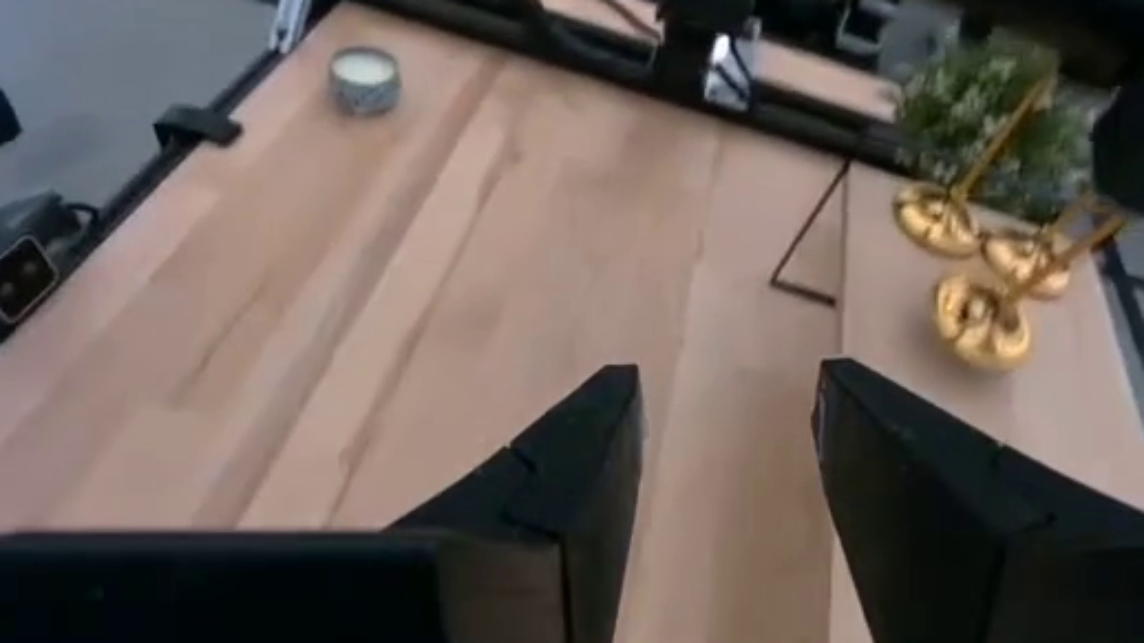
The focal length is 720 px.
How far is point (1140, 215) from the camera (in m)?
0.23
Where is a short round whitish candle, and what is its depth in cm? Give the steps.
Location: (365, 71)
Edges: (364, 47), (364, 116)
Apparent span = 116 - 47 = 69 px
Physical span ~ 6.3 cm
Depth = focal length * physical span / apparent span = 720 * 6.3 / 69 = 65.7 cm
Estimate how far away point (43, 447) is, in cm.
41.1
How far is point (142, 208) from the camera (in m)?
0.53
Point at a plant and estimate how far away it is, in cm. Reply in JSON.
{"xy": [968, 89], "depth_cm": 59.9}
